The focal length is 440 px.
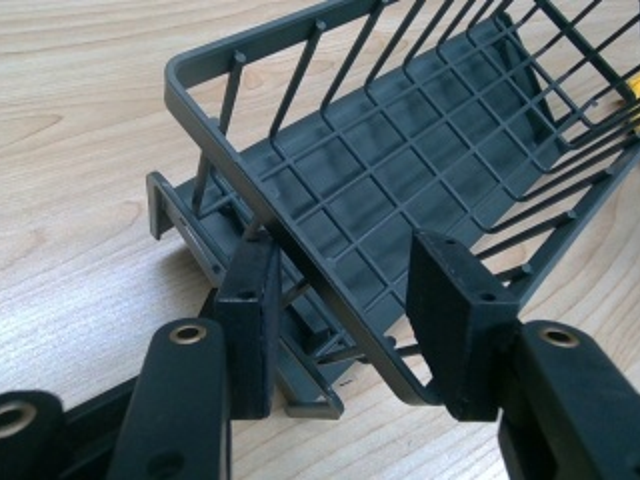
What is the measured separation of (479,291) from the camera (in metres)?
0.077

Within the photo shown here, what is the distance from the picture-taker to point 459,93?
0.803 feet

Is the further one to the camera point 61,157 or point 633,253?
point 633,253

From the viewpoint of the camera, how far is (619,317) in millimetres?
240

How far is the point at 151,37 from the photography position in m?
0.252

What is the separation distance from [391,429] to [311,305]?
6.3 centimetres

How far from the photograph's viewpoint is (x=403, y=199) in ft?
0.684

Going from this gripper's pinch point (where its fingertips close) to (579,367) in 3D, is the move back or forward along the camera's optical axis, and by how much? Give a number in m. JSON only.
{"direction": "back", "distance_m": 0.050}

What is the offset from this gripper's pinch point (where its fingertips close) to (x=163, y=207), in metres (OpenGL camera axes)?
(-0.065, 0.020, -0.049)

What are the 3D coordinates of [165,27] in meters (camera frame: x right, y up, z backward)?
(-0.094, 0.129, -0.259)

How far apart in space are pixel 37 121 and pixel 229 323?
0.195 m

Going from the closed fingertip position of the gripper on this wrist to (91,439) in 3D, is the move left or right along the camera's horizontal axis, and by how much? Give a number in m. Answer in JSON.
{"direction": "left", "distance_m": 0.039}

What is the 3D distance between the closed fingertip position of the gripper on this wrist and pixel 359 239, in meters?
0.070

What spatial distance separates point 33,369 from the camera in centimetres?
15.8

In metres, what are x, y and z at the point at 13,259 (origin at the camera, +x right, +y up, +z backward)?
(-0.127, -0.008, -0.174)

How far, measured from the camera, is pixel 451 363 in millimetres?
83

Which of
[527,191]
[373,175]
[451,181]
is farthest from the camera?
[527,191]

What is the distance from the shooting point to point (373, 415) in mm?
183

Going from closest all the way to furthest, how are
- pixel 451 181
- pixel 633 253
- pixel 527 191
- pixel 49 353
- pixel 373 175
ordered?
pixel 49 353 < pixel 373 175 < pixel 451 181 < pixel 527 191 < pixel 633 253

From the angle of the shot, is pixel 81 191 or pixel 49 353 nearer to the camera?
pixel 49 353

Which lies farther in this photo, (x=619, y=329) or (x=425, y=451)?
(x=619, y=329)

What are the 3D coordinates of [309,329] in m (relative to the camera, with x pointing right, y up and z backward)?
(-0.004, -0.035, -0.171)

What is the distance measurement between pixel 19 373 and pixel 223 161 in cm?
12.9

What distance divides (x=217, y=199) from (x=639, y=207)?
0.275 metres

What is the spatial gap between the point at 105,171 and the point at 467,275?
0.598 feet

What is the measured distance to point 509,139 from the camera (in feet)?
0.818

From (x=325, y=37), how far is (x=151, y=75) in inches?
4.73
